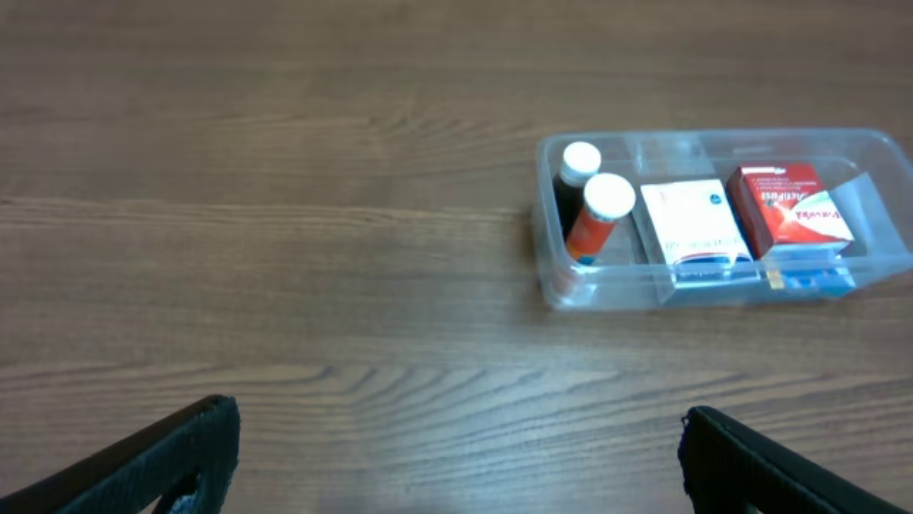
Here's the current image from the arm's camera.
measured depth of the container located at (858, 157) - 0.419 m
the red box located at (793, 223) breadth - 0.075 m
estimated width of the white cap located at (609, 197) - 0.033 m
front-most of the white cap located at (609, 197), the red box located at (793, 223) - the white cap
